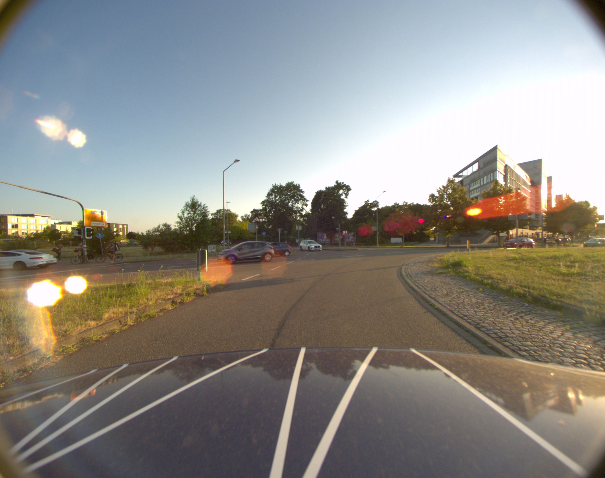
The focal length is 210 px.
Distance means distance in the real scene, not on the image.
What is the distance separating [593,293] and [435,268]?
199 inches

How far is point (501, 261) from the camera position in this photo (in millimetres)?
10950

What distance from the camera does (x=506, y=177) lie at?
2723 inches

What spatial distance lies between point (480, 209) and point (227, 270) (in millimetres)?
48165

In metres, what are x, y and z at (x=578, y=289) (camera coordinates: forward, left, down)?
(5.34, -6.91, 1.20)

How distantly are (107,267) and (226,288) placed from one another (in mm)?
14739

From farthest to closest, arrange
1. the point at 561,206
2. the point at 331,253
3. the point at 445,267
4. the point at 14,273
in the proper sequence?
the point at 561,206, the point at 331,253, the point at 14,273, the point at 445,267

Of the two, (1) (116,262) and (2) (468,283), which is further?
(1) (116,262)

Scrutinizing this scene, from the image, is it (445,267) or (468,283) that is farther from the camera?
(445,267)

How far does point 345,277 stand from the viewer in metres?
8.83

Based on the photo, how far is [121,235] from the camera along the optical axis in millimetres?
26374

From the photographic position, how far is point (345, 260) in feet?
51.4

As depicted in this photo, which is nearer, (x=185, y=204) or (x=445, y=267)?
(x=445, y=267)

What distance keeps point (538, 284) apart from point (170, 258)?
2369 centimetres

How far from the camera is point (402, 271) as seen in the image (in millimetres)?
9997

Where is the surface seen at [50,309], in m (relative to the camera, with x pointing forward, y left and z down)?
(4.67, 5.56, 1.49)

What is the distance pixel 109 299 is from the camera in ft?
18.1

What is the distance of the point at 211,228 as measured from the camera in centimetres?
3045

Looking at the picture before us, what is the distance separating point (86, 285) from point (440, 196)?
5099 centimetres

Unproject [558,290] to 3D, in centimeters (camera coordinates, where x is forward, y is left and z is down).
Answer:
(522, -625, 120)

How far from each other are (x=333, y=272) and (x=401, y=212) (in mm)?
36802

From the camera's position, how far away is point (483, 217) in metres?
39.6

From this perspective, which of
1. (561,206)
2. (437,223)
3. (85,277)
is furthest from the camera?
(561,206)
